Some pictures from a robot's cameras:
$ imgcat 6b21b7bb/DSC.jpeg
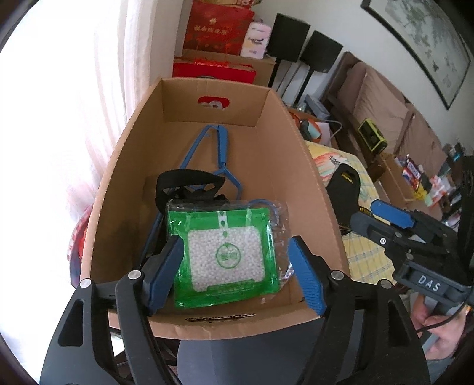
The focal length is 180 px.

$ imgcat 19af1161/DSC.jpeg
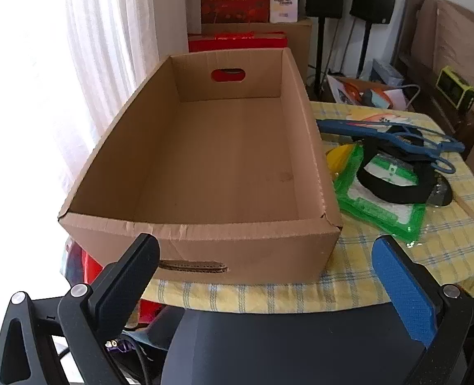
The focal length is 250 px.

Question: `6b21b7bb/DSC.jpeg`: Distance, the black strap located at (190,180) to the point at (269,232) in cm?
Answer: 12.7 centimetres

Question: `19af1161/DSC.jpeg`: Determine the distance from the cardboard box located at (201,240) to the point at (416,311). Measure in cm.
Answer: 14.0 centimetres

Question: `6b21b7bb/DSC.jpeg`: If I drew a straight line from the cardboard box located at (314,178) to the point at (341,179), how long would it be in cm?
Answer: 23.8 centimetres

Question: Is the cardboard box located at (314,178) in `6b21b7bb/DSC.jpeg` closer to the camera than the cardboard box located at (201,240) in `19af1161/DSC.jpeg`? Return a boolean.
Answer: false

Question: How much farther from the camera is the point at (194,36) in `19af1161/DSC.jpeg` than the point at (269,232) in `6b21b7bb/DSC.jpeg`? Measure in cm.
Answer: 43.0 centimetres

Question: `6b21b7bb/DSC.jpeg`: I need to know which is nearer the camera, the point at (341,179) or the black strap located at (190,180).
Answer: the black strap located at (190,180)

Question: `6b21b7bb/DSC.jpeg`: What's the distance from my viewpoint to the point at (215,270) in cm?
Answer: 20.1 centimetres

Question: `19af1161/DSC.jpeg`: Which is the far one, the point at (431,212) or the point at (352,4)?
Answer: the point at (352,4)

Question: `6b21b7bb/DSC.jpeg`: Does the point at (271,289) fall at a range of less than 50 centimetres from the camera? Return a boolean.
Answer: true

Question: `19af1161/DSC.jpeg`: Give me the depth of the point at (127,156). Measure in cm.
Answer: 30.9 centimetres

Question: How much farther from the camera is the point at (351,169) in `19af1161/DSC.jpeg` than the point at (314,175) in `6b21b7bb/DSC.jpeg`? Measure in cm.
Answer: 12.7 centimetres

